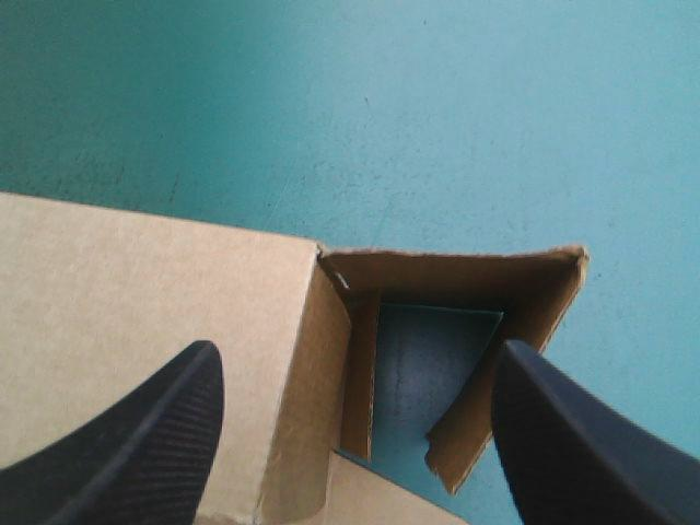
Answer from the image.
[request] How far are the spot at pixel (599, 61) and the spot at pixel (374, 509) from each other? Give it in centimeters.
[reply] ~37.6 cm
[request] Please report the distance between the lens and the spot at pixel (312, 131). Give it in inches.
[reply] ~17.2 in
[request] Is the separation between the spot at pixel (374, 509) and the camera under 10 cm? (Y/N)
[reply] N
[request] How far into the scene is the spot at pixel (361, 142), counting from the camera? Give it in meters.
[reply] ~0.430 m
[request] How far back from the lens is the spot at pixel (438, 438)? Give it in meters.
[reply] ~0.343 m
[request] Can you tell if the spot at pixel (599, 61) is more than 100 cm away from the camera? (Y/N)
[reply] N
